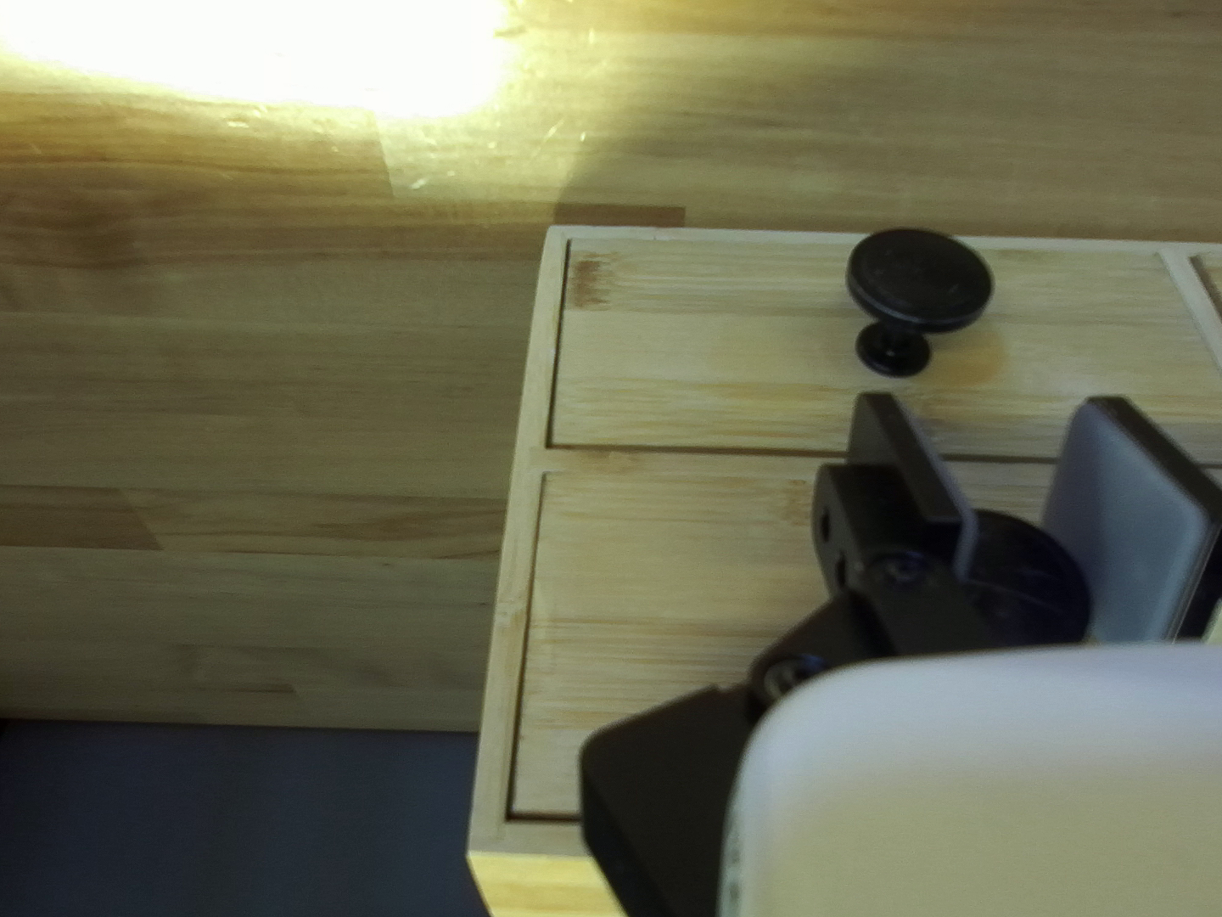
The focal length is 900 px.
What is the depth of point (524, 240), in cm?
25.3
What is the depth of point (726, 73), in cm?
21.2
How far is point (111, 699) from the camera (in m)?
0.52
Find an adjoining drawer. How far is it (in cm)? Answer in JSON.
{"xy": [709, 326], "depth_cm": 21.8}
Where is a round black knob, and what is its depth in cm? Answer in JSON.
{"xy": [917, 278], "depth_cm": 19.8}
